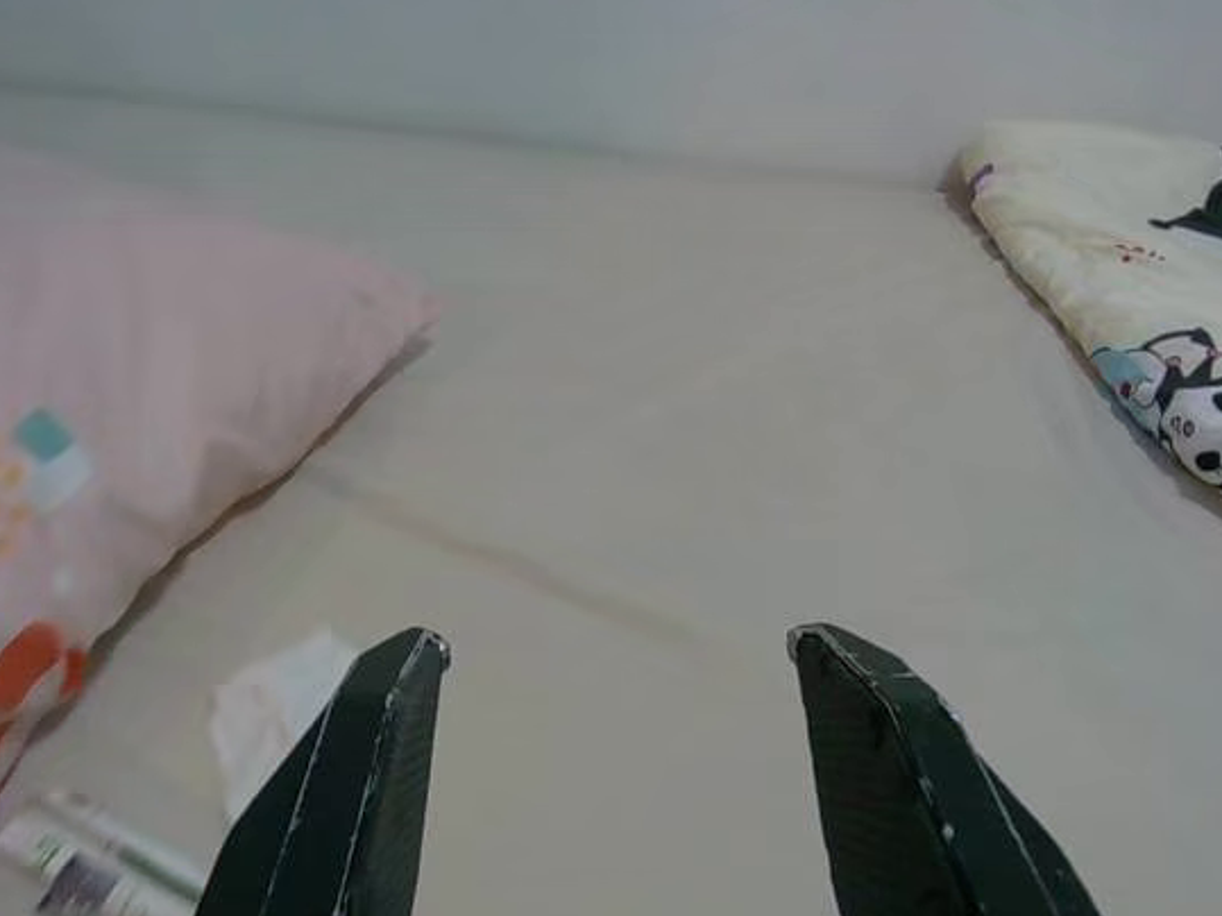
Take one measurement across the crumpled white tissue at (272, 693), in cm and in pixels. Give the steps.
Real size ≈ 8.5 cm
Endpoints: (217, 764), (324, 629)
Size in pixels = sqrt((324 - 217)^2 + (764 - 629)^2) = 172 px
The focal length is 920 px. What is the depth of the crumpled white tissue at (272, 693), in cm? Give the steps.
Distance from the camera = focal length * real size / size in pixels = 920 * 8.5 / 172 = 45.5 cm
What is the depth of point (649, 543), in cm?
54.9
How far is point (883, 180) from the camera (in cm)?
96.7
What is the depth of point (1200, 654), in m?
0.527
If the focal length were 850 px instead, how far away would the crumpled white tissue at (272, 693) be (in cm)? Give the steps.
Distance from the camera = focal length * real size / size in pixels = 850 * 8.5 / 172 = 42.0 cm
